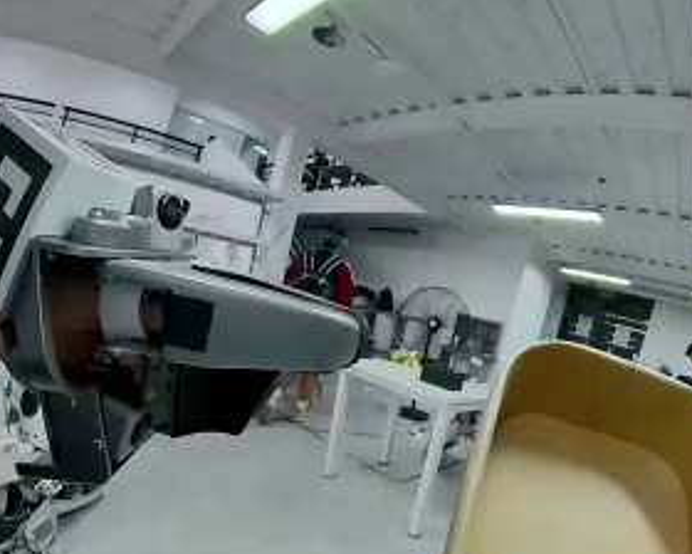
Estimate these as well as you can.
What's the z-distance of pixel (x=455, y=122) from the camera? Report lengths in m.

Its depth is about 3.27 m.

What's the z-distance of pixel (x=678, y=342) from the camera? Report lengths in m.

Its depth is about 4.36 m.

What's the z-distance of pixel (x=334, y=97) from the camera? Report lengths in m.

Its depth is about 3.83 m.

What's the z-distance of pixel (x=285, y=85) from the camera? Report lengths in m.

Its depth is about 3.83 m.

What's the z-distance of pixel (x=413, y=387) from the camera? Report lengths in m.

Its depth is about 1.79 m.

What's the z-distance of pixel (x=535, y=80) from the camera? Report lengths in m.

Its depth is about 2.54 m.

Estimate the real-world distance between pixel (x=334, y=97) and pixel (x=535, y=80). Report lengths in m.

About 1.92 m, straight-line.

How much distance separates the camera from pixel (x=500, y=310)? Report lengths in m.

It's about 5.55 m away.

